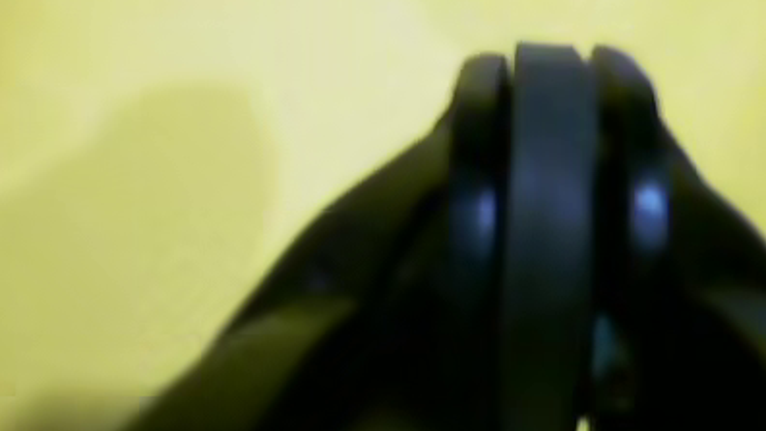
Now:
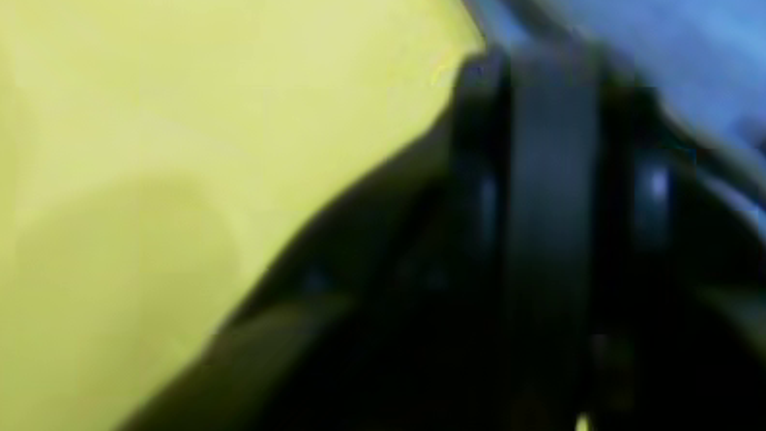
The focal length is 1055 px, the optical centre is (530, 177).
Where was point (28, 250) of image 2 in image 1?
hidden
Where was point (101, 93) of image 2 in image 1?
hidden
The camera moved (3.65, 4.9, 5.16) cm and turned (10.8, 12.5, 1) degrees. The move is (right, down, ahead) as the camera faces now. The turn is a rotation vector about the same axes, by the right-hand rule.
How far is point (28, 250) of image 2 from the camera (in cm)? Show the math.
Same point in image 1: hidden, so can't triangulate
Depth by eye ≈ 18.0 cm
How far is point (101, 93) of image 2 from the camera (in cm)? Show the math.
Same point in image 1: hidden, so can't triangulate
Depth by eye ≈ 19.3 cm
